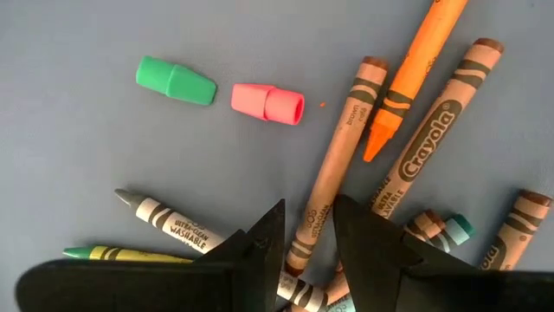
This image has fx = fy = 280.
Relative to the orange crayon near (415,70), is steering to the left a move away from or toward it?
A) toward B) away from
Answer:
B
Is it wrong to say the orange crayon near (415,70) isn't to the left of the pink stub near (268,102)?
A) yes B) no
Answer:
B
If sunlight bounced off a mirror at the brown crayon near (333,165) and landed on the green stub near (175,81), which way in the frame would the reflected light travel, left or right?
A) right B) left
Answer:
B
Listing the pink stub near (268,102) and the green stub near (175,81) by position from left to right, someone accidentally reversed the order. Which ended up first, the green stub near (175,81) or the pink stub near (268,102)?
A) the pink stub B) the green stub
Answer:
A
